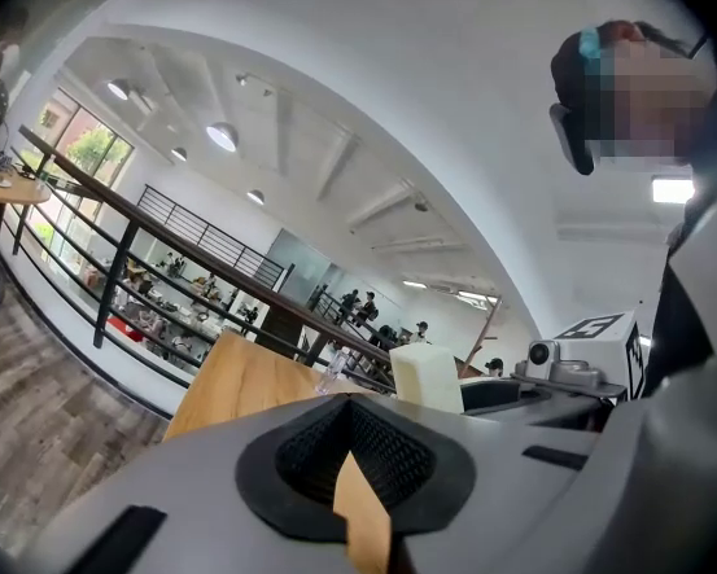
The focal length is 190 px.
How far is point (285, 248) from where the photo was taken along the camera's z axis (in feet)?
21.422

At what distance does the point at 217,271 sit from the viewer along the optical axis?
857 mm

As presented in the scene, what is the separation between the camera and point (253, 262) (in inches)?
241.50

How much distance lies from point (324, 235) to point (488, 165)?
554.6cm

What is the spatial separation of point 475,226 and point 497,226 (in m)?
0.350

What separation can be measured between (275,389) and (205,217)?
707.6cm

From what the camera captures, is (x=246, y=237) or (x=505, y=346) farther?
(x=246, y=237)

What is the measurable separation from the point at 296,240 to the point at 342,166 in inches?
135.66

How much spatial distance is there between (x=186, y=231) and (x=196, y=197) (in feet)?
3.810

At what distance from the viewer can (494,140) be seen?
4.607 feet

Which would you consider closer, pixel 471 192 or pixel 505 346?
pixel 471 192

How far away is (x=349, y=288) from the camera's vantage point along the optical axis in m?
7.272

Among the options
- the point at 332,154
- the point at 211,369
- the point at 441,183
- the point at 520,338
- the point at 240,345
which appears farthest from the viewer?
the point at 520,338

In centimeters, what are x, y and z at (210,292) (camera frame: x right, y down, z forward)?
(-587.9, 14.1, 667.5)

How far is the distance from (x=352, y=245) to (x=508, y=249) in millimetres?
5531

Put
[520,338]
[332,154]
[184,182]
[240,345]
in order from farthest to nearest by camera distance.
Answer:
[184,182] > [520,338] > [332,154] > [240,345]

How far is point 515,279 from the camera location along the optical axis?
1636mm

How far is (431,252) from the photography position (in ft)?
16.094

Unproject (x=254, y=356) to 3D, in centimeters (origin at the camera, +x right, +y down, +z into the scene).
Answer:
(-42.4, 28.4, 71.3)

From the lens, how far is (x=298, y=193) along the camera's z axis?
574.7cm

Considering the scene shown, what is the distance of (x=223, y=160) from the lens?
4711mm

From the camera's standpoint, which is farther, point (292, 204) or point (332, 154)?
point (292, 204)

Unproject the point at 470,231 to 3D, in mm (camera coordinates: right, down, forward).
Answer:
(881, -448, 1425)
